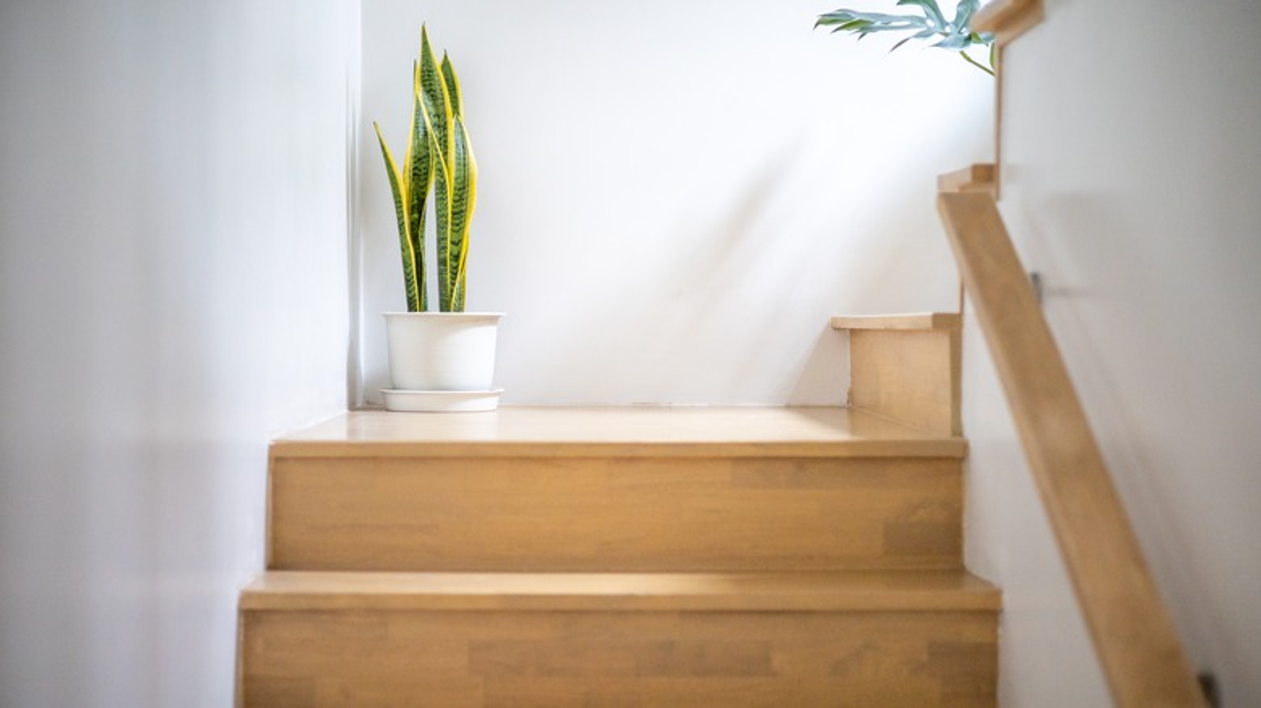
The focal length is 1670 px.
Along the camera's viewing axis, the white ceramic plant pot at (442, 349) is 2594 millimeters out.
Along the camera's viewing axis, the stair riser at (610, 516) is 2081 millimeters out.
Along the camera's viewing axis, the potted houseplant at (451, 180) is 2519 millimeters out.
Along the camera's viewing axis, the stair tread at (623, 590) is 1963 millimeters out.
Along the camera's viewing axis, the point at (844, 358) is 2865 millimeters out.
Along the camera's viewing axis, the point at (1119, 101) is 1704 millimeters out.
